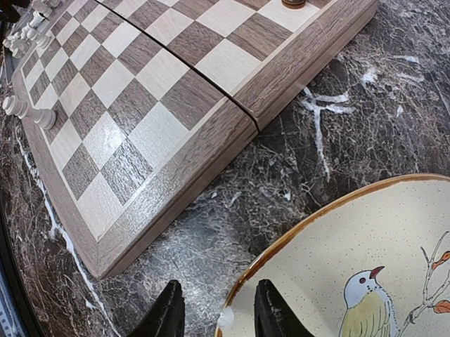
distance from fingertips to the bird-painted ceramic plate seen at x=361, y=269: 7.9 cm
